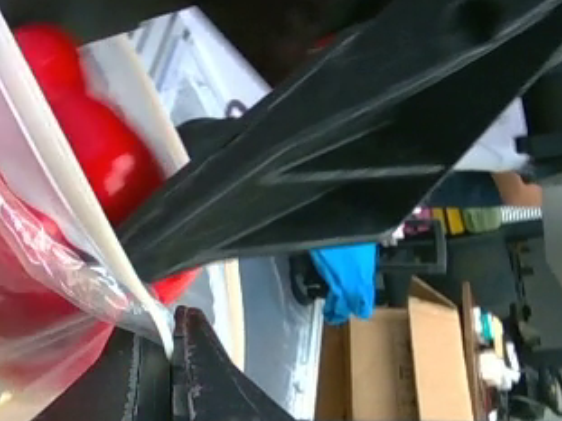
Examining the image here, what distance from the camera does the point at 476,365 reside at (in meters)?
2.970

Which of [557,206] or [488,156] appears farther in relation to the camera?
[557,206]

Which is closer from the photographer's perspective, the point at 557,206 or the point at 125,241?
the point at 125,241

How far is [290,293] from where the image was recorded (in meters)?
1.016

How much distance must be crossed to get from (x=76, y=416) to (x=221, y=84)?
82.8 cm

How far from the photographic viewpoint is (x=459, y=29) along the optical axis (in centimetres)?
12.6

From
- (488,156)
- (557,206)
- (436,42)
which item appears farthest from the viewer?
(557,206)

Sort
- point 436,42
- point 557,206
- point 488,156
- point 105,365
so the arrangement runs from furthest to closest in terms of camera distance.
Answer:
point 557,206 → point 488,156 → point 436,42 → point 105,365

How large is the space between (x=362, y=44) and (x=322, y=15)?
0.156ft

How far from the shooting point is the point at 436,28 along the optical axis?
0.406ft

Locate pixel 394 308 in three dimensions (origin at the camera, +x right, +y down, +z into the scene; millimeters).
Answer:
(238, 209, 1558)

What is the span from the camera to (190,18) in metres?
0.832

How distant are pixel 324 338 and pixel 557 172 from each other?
3.387ft

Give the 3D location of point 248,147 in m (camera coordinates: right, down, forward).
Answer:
(-0.006, -0.011, 0.127)

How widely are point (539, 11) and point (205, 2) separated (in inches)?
3.60

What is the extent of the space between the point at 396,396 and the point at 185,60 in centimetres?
84.7

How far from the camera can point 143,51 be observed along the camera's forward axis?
0.729 m

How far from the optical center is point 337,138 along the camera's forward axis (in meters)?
0.138

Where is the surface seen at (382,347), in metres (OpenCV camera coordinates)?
(0.200, 0.278, 1.468)

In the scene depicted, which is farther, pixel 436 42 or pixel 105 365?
pixel 436 42

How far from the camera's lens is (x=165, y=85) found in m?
0.761

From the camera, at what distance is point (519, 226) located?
4386 millimetres
